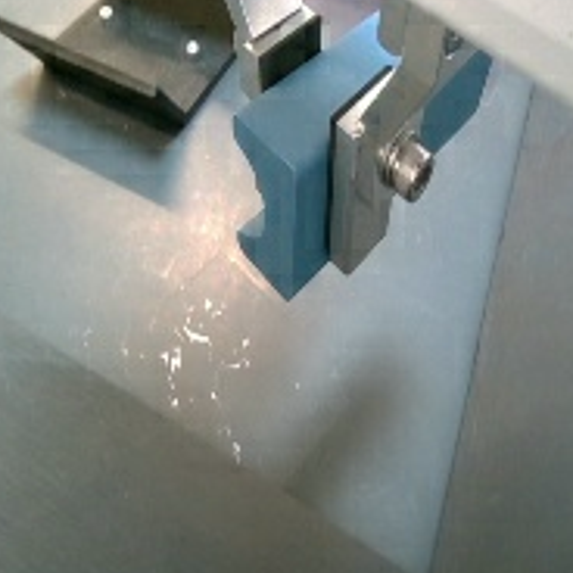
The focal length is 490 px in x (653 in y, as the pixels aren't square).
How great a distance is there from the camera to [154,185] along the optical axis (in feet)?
0.974

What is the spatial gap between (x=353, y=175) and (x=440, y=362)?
0.142 m

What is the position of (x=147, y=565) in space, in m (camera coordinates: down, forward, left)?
(0.059, 0.137, 0.039)

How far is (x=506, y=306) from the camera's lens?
241mm

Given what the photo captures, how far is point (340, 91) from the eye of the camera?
135mm

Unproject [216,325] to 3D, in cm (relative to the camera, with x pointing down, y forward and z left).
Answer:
(1.5, 24.9, 3.6)

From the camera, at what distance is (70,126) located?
12.63 inches

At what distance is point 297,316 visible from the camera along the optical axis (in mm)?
254

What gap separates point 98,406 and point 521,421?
6.78 inches

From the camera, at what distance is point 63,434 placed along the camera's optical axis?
0.567 ft

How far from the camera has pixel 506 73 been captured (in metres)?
0.374

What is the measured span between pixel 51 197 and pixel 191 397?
0.447ft

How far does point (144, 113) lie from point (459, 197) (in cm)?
21.0

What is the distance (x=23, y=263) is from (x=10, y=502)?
0.500 feet

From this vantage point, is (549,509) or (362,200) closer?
(362,200)

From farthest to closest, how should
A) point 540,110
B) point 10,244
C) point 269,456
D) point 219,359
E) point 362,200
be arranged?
point 540,110
point 10,244
point 219,359
point 269,456
point 362,200

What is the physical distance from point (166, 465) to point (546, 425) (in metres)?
0.146

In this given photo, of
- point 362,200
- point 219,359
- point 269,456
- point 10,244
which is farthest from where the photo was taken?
point 10,244

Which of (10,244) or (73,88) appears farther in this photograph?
(73,88)

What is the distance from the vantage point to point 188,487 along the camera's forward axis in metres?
0.175

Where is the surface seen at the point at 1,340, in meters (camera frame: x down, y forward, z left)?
(0.018, 0.213, 0.124)

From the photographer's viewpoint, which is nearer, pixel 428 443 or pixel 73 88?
pixel 428 443

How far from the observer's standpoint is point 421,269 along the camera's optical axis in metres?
0.272
